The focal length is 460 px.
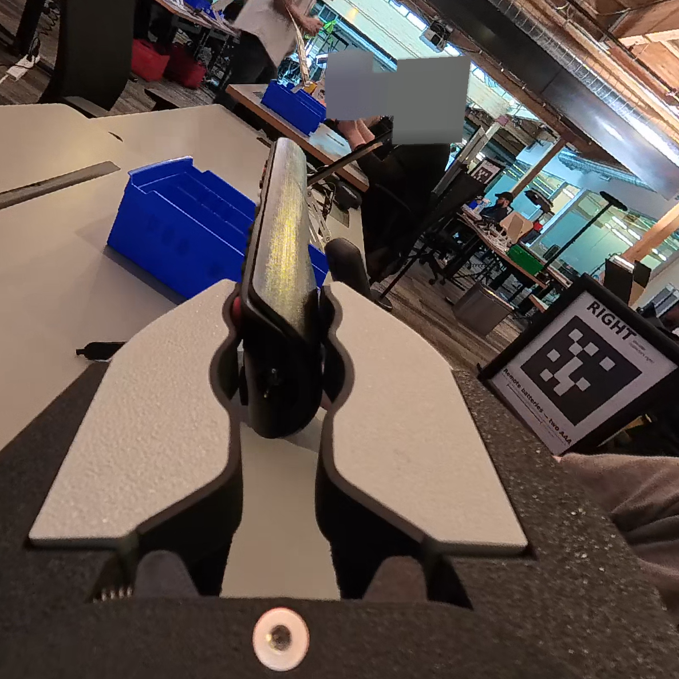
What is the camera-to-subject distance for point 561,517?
73 mm

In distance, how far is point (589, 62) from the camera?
17.088 ft

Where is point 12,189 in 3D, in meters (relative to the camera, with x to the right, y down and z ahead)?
(-0.398, -0.183, 0.505)

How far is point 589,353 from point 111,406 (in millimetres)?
985

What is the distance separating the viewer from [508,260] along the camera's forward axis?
464.1cm

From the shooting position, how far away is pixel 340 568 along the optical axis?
16.53 inches

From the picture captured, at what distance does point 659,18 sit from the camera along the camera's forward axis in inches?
181.84

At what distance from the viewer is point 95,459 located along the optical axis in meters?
0.070

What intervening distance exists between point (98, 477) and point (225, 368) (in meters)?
0.035

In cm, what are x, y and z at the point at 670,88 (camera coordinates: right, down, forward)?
(348.1, -272.1, 527.7)

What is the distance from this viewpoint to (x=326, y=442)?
80mm

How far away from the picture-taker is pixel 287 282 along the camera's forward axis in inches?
4.74

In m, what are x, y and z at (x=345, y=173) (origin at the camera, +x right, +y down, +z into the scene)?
(0.011, -0.739, 2.013)

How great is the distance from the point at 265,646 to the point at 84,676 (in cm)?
1.8

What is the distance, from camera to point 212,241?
0.531 metres
